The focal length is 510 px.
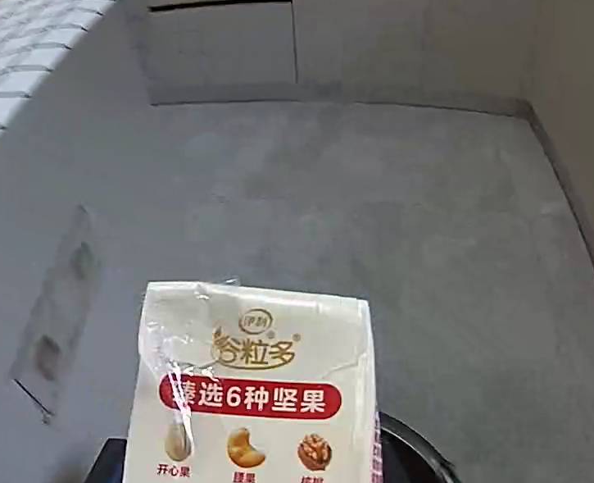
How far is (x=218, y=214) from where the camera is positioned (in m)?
1.470

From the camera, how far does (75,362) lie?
42.9 centimetres

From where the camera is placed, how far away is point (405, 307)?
1230 mm

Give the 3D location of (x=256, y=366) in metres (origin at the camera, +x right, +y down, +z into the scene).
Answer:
(-0.008, 0.025, 0.099)

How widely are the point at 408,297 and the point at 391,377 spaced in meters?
0.235

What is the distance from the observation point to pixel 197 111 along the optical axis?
6.103ft

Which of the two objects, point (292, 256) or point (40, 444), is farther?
point (292, 256)

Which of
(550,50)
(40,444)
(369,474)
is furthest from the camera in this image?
(550,50)

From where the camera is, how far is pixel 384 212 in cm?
145.5

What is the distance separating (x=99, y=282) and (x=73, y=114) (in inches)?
7.19

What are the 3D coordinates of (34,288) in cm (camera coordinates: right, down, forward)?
(-21.0, 3.3, 36.3)

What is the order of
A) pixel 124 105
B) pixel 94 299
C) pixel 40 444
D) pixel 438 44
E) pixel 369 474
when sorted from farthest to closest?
pixel 438 44, pixel 124 105, pixel 94 299, pixel 40 444, pixel 369 474

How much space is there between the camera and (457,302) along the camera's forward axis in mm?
1234

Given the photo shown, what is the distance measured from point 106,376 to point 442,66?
5.222ft

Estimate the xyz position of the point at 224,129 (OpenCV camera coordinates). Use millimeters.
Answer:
(-253, -406, 1762)

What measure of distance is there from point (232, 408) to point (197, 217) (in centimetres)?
140.0

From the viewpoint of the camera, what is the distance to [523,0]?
1432mm

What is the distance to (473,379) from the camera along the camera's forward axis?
108.9cm

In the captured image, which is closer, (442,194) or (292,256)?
(292,256)

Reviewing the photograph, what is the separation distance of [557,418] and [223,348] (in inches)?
45.87

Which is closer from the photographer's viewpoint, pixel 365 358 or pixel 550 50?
pixel 365 358

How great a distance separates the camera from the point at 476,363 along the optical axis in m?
1.117

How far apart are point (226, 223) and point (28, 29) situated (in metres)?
1.058
